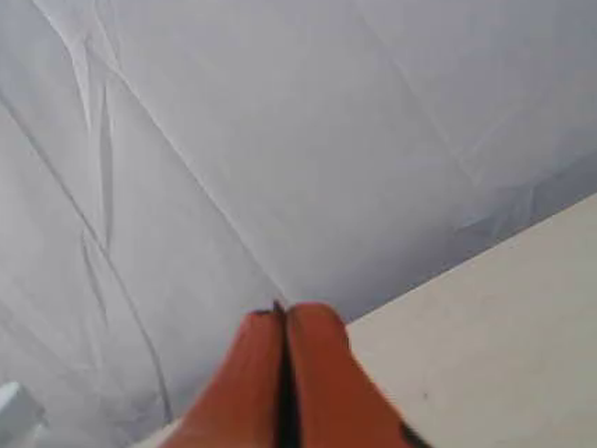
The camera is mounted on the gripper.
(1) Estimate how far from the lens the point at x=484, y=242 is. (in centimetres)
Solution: 76 centimeters, roughly.
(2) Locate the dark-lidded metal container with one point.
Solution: I'd need a view that shows the dark-lidded metal container, and this one doesn't.
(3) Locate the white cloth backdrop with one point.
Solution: x=300, y=49
